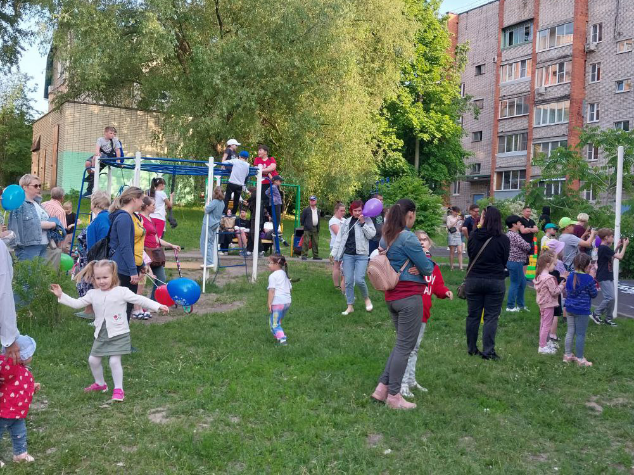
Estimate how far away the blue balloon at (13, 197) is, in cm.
726.6
